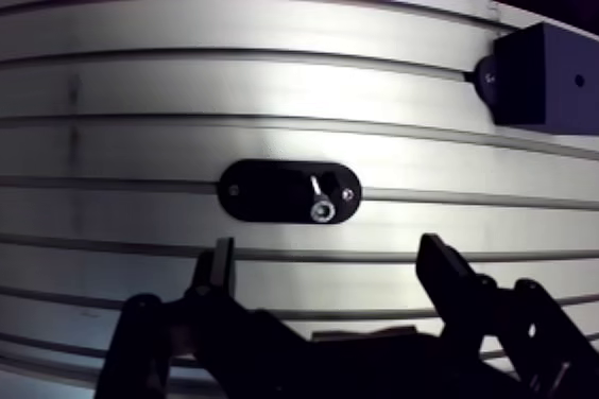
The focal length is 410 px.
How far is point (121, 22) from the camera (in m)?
0.28
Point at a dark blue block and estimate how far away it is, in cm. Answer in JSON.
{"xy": [544, 77], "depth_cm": 22.0}
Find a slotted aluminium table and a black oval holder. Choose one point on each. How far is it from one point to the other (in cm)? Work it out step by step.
Slotted aluminium table: at (127, 138), depth ≈ 29.5 cm
Black oval holder: at (266, 191), depth ≈ 28.4 cm
Gap in the image plane ≈ 11.1 cm
Depth gap = 29.5 − 28.4 = 1.1 cm
Total distance = √(gap in the image plane² + depth gap²) = √(11.1² + 1.1²) = 11.2 cm
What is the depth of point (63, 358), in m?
0.32
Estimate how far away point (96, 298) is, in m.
0.32
